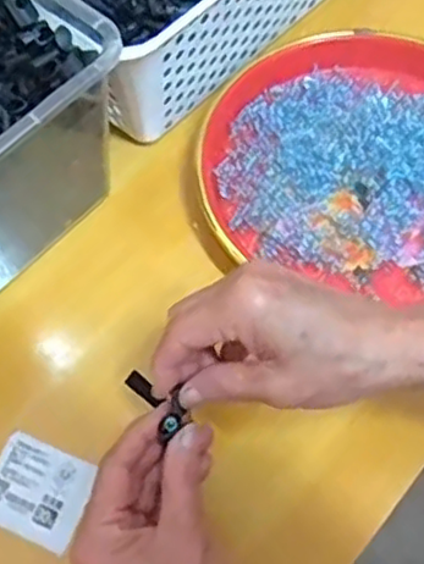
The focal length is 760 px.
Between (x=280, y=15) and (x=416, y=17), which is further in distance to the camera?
(x=416, y=17)

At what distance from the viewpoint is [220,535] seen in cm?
43.8

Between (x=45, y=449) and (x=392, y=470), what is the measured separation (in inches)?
7.79

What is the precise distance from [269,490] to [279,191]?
190mm

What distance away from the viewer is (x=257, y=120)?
1.750ft

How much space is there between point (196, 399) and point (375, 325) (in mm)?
97

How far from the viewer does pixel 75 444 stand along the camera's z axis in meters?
0.459

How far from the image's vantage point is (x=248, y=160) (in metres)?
0.519

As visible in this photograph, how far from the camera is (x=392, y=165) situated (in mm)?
506

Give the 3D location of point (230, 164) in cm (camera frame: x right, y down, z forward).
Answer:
(1.3, -8.1, 51.8)

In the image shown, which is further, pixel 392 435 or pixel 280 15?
pixel 280 15

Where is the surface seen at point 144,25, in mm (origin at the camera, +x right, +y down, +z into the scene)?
(-50, -191, 550)

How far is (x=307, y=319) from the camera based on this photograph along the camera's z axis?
34.7cm

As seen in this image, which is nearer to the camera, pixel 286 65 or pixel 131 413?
pixel 131 413

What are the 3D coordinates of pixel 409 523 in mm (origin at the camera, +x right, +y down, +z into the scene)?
(129, 157, 521)

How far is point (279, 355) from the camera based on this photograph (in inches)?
13.79

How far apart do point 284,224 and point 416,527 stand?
21.6cm

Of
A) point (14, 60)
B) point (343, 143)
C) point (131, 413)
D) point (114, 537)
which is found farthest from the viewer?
point (343, 143)

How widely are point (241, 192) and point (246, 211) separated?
0.050 ft

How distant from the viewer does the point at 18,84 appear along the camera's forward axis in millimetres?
413

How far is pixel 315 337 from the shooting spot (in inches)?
13.61

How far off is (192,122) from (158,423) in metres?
0.233

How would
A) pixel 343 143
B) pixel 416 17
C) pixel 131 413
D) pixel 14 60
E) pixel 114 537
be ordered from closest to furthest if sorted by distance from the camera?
pixel 114 537, pixel 14 60, pixel 131 413, pixel 343 143, pixel 416 17
